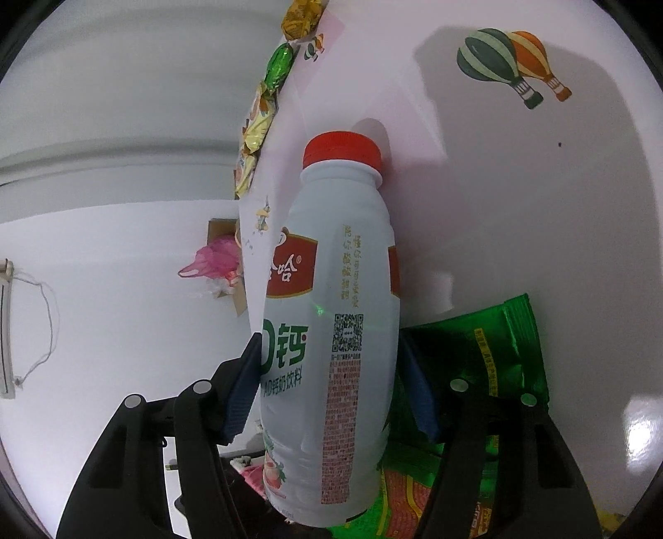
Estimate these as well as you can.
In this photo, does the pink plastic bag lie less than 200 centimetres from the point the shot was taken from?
yes

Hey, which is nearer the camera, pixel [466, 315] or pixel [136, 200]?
pixel [466, 315]

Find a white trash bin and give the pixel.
not in the image

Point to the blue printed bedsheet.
not in this picture

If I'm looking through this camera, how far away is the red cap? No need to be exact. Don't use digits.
eleven centimetres

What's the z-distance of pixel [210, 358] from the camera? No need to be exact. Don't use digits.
one hundred forty-four centimetres

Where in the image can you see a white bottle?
[327, 332]

